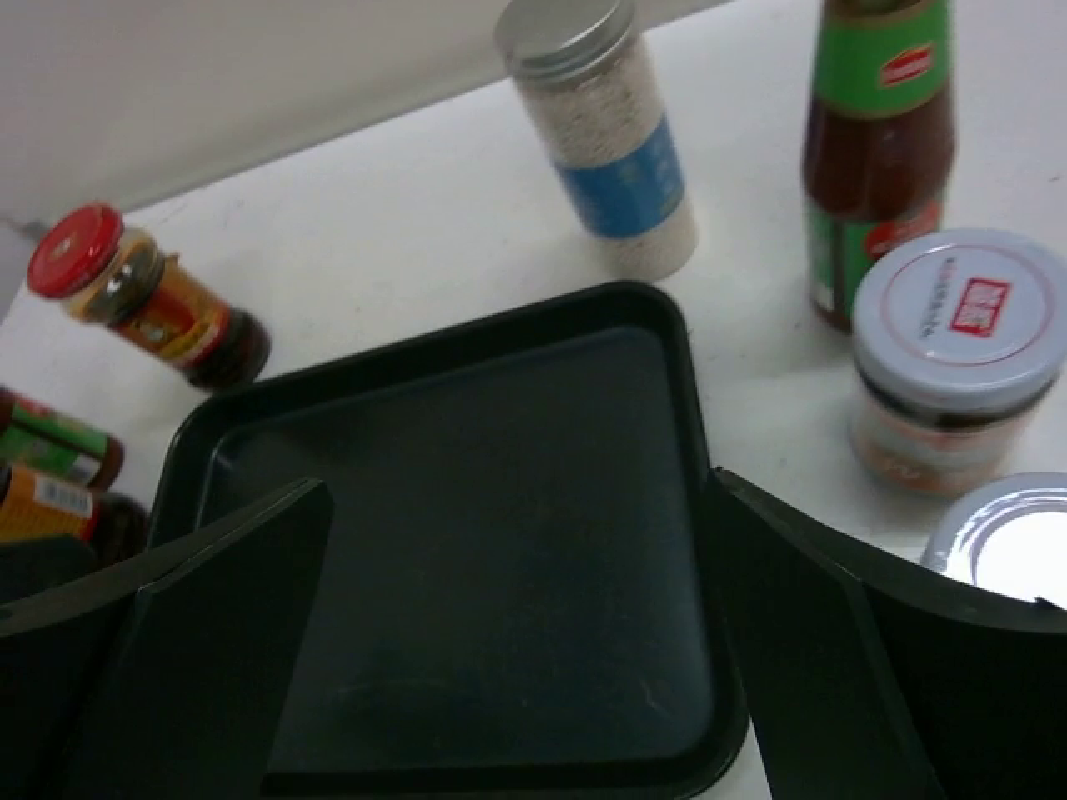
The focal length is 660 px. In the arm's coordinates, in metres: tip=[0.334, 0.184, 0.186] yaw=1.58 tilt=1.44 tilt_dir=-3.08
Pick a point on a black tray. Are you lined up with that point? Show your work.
Black tray: pixel (512, 634)
Spot straight below the gripper: (680, 637)
Gap right in the picture ≈ -0.077 m
Gap up in the picture ≈ 0.009 m
Picture right, in the arm's axes = (cos(yaw), sin(yaw)) = (cos(1.58), sin(1.58)) = (-0.009, 1.000)
Picture up, in the arm's axes = (-sin(yaw), cos(yaw)) = (-1.000, -0.009)
Move = gap right · picture right + gap up · picture up = -0.077 · (-0.009, 1.000) + 0.009 · (-1.000, -0.009) = (-0.008, -0.077) m
Target = tip + move = (0.334, 0.184) + (-0.008, -0.077) = (0.326, 0.107) m
Distance to move = √((-0.008)² + (-0.077)²) = 0.077 m
Lined up (within 0.02 m)? 0.077 ≥ 0.02, so no
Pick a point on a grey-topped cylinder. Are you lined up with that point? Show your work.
Grey-topped cylinder: pixel (576, 57)
Spot straight below the gripper: (680, 637)
Gap right in the picture ≈ 0.019 m (measured in the arm's xy plane; from this camera angle, the point appears left of the landing spot)
Gap up in the picture ≈ 0.187 m
Picture right, in the arm's axes = (cos(yaw), sin(yaw)) = (cos(1.58), sin(1.58)) = (-0.009, 1.000)
Picture up, in the arm's axes = (-sin(yaw), cos(yaw)) = (-1.000, -0.009)
Move = gap right · picture right + gap up · picture up = 0.019 · (-0.009, 1.000) + 0.187 · (-1.000, -0.009) = (-0.187, 0.017) m
Target = tip + move = (0.334, 0.184) + (-0.187, 0.017) = (0.147, 0.201) m
Distance to move = √((-0.187)² + 0.017²) = 0.188 m
Lined up (within 0.02 m)? 0.188 ≥ 0.02, so no
